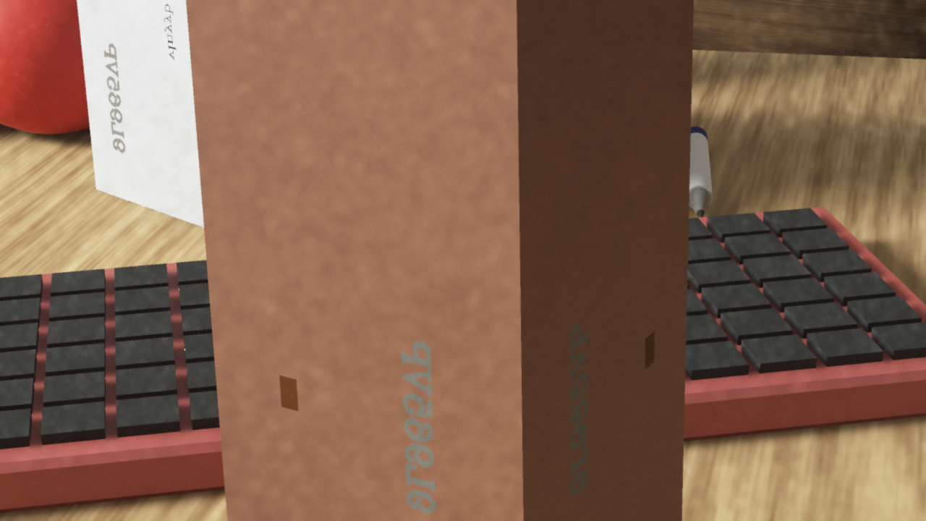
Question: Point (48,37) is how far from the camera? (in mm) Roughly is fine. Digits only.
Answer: 720

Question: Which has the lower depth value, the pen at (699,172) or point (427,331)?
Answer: point (427,331)

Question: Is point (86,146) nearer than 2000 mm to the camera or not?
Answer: Yes

